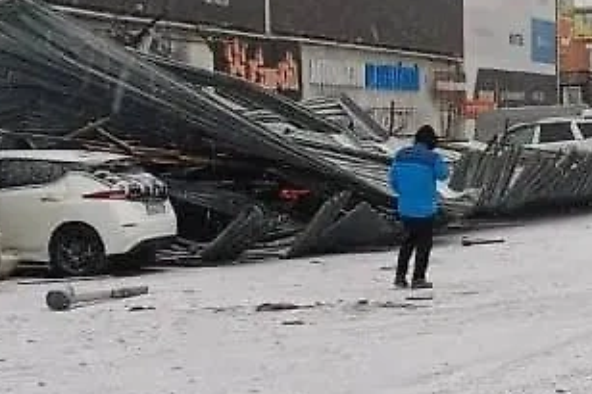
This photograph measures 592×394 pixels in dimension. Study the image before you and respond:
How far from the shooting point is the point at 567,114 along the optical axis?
102 ft

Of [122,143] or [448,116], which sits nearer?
[122,143]

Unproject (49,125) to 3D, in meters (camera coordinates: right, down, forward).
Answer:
(-3.26, -0.94, 18.39)

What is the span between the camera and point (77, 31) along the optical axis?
18397mm

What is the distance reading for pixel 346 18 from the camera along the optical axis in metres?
36.5

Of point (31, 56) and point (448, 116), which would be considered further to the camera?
point (448, 116)

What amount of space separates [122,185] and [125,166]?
0.47 meters

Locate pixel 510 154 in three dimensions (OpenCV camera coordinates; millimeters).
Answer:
(3073, -606, 19713)

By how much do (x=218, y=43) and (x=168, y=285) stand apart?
16.5 meters

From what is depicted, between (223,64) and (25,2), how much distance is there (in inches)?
489

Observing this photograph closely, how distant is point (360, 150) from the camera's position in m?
18.8

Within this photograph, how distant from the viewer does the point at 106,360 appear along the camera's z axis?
9728 mm

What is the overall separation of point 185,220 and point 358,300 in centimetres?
552

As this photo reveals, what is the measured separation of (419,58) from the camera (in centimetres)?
4133

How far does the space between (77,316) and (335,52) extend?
971 inches

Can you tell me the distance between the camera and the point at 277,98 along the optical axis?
20184mm

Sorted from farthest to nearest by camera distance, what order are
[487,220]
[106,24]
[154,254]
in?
[106,24]
[487,220]
[154,254]

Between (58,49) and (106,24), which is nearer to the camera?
(58,49)

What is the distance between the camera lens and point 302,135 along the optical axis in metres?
18.6

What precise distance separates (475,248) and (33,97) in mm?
6171

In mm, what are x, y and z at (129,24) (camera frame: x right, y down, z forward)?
(-3241, -3376, 27093)

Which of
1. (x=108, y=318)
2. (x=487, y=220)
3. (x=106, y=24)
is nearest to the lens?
(x=108, y=318)

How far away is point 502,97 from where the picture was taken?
46.9 metres
